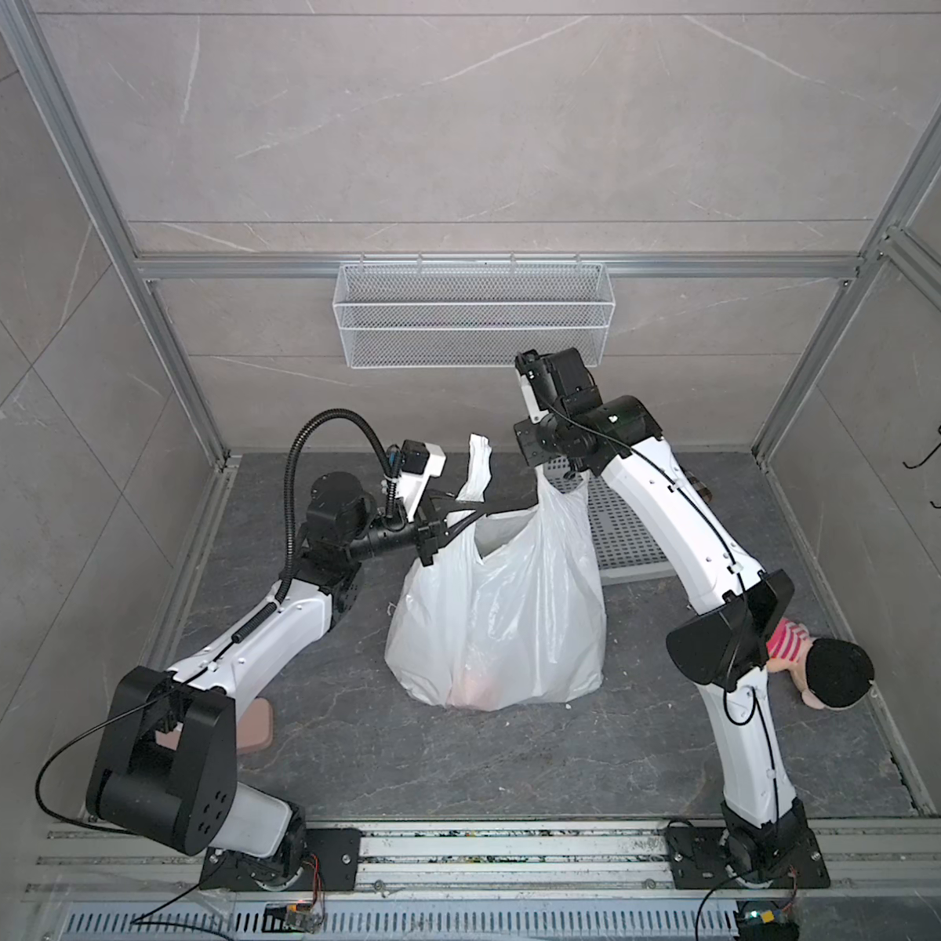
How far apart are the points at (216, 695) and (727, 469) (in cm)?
109.9
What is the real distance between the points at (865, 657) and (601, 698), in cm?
39.5
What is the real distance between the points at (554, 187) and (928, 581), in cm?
81.0
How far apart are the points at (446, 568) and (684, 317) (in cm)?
65.0
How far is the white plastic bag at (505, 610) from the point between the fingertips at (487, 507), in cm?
17.1
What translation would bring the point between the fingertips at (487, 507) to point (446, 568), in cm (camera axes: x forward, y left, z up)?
2.2, 5.4, -8.1
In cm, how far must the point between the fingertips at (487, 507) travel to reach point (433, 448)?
11.5
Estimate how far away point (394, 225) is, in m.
0.901
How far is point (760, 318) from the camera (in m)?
1.031
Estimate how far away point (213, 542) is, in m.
1.098
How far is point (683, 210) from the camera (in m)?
0.883
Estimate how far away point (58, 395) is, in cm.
77.7
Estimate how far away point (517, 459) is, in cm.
79.0
